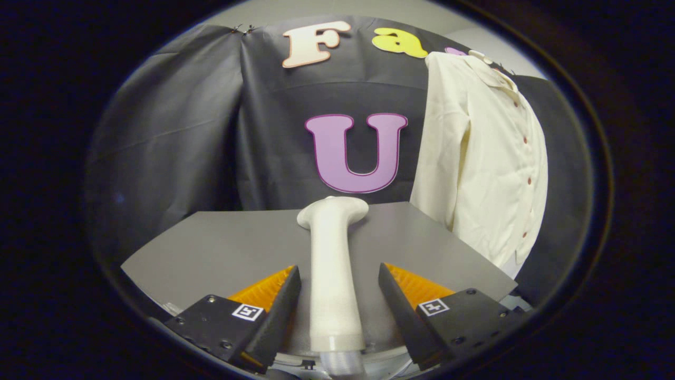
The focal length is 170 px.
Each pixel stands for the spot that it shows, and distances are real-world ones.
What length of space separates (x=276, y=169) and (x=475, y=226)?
538 millimetres

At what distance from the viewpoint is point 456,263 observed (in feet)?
0.492

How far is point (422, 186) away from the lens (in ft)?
0.977

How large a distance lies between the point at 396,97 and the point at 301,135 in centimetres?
33.7

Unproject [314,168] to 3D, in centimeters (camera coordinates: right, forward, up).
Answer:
(-8.7, 53.0, 10.2)

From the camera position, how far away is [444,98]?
7.05 inches

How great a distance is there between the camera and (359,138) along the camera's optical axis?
49.7 centimetres

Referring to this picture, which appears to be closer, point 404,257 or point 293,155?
point 404,257

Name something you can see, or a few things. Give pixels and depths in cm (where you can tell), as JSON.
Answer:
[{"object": "white garment steamer", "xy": [334, 264]}, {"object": "grey table", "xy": [221, 248]}, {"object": "cream button-up shirt", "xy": [484, 158], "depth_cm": 18.3}]

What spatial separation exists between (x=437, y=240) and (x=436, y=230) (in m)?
0.032

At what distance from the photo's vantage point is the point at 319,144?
1.656 ft

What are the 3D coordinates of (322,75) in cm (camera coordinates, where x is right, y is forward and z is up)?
(-6.1, 41.9, 44.7)

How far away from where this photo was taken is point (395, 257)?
17.8cm

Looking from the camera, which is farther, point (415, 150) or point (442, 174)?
point (415, 150)

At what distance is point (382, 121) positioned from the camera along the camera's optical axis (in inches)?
18.65

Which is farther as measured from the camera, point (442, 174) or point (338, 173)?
point (338, 173)

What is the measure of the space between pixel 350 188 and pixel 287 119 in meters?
0.325

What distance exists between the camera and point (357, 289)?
135 mm
